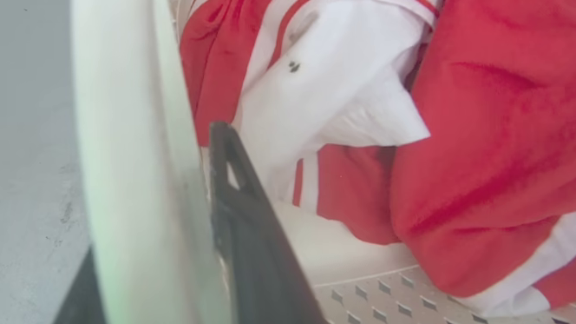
What's the camera depth reading for point <404, 128>?
=> Approximately 20.2cm
From where this photo was taken, how far away is point <482, 4>?
=> Approximately 19.6cm
Kindly provide the distance between point <343, 162> and point <384, 76>.
=> Approximately 6.6cm
